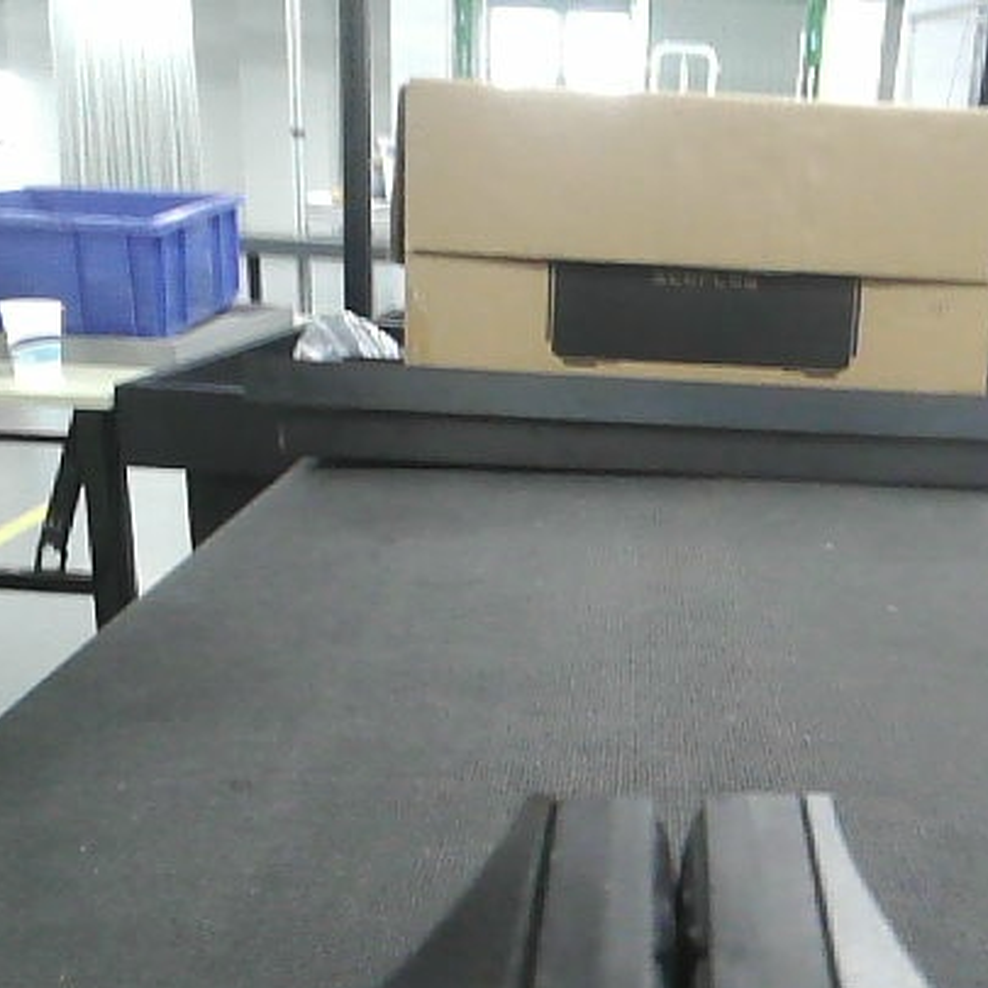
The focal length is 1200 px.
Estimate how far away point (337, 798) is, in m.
0.452
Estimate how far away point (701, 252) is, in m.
0.912
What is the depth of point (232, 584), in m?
0.681
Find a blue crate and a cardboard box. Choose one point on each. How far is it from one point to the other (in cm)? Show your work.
Blue crate: at (137, 262), depth ≈ 136.3 cm
Cardboard box: at (647, 232), depth ≈ 90.9 cm
Difference in the image plane ≈ 58.0 cm
Depth difference = 136.3 - 90.9 = 45.4 cm
Distance = sqrt(difference in the image plane^2 + depth difference^2) = sqrt(58.0^2 + 45.4^2) = 73.7 cm
